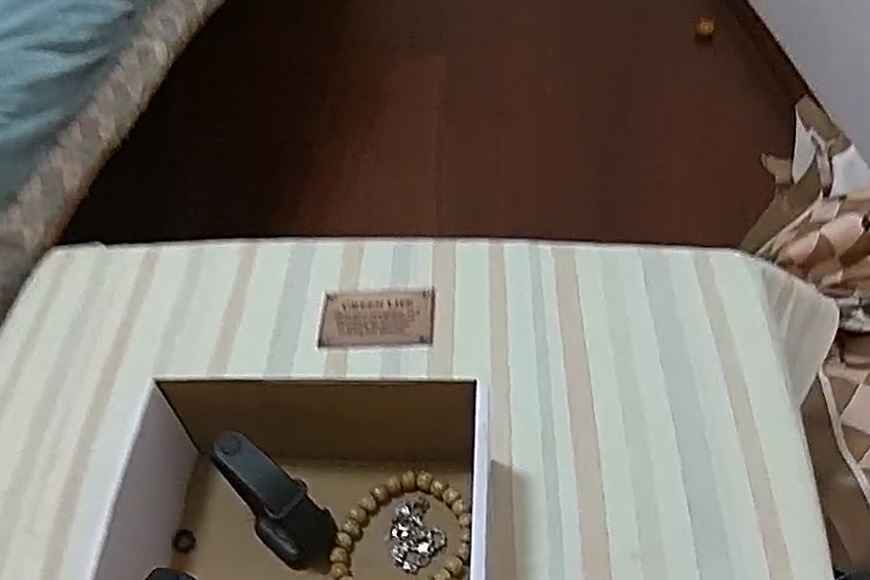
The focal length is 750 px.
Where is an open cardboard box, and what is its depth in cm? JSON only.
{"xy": [130, 499], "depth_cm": 33.0}
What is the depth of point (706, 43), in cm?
166.1
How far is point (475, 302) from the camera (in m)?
0.490
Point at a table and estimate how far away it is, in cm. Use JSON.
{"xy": [640, 390], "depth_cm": 44.3}
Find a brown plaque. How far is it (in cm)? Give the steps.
Location: (379, 317)
Opposite edges: (321, 320), (435, 316)
Size in pixels = √((435 - 321)² + (320 - 316)²) = 114 px
Actual size ≈ 7.6 cm
Depth = focal length · actual size / size in pixels = 750 · 7.6 / 114 = 50.0 cm
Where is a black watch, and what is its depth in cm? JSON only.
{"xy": [276, 505], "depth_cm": 34.2}
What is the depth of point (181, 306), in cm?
49.3
